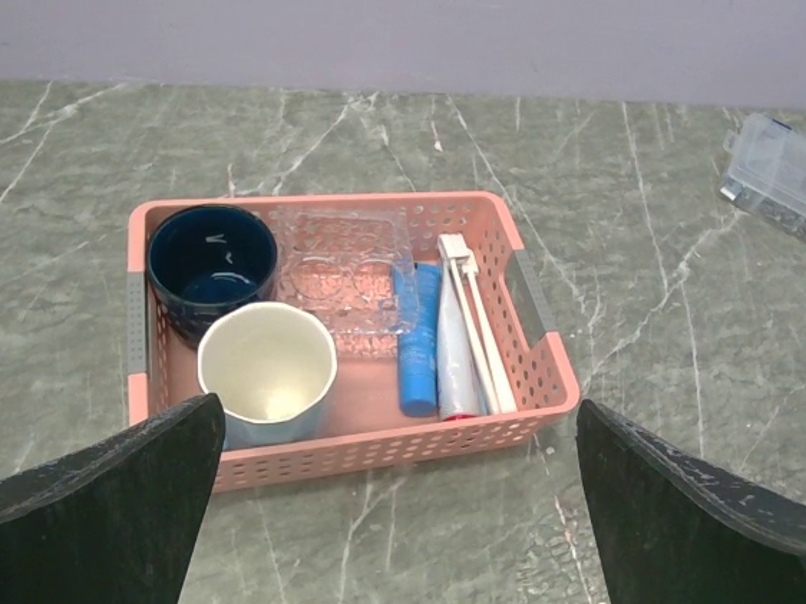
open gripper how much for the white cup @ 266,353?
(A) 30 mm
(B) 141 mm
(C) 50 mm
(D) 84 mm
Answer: (D) 84 mm
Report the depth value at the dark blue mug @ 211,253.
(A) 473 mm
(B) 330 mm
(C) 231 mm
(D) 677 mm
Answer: (A) 473 mm
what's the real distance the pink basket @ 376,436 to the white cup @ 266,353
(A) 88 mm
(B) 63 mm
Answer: (A) 88 mm
